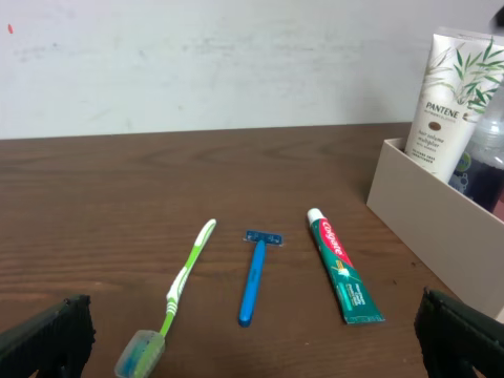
Q: If the robot's rightward approach in the camera view was meant to end in line with the white tube, which error did it make, stopped short or overshot?
[A] overshot [B] stopped short
A: [B] stopped short
Q: On which side of the white tube, right or left as the camera sees it, should a brace go so it doesn't tip when the gripper pushes it sideways?
[A] left [B] right
A: [B] right
